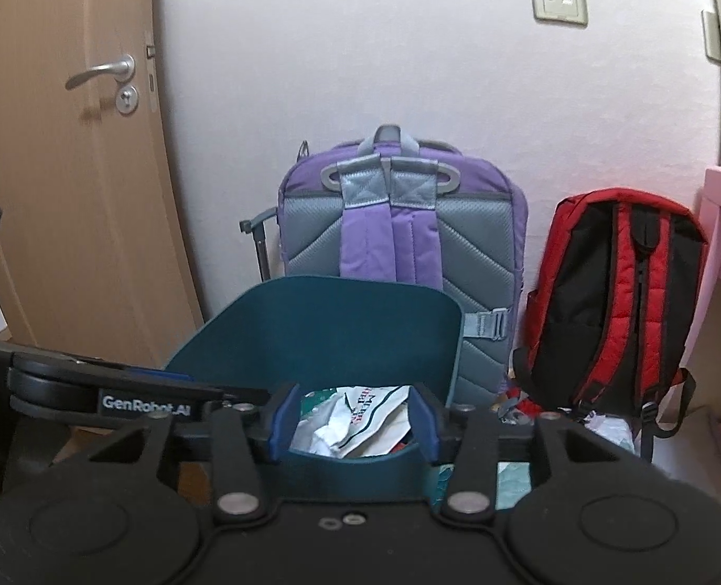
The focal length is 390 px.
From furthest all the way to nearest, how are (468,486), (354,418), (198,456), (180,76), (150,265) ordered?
(150,265)
(180,76)
(354,418)
(198,456)
(468,486)

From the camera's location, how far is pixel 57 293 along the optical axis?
0.792 m

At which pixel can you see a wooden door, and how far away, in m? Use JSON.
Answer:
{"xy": [65, 179], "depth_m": 0.646}

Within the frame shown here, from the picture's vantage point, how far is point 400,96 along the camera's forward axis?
55.2 centimetres

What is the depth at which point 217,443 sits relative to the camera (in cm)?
7.6

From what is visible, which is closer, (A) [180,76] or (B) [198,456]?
(B) [198,456]

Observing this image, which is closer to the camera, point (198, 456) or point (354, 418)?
point (198, 456)

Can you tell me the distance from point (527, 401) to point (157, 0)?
3.377ft

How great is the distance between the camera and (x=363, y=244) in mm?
426

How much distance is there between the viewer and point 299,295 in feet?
1.407

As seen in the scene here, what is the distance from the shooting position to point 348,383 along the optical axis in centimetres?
46.3

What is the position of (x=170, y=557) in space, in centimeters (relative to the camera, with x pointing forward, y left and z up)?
(3.9, 2.6, -3.6)

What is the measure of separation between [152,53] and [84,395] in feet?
2.332

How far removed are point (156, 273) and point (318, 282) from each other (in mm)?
495

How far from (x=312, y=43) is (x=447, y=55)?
0.728 feet

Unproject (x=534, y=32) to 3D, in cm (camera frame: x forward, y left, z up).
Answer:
(43.7, -25.6, 38.3)

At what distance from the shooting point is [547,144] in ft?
1.675

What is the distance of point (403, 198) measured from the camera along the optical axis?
410 millimetres
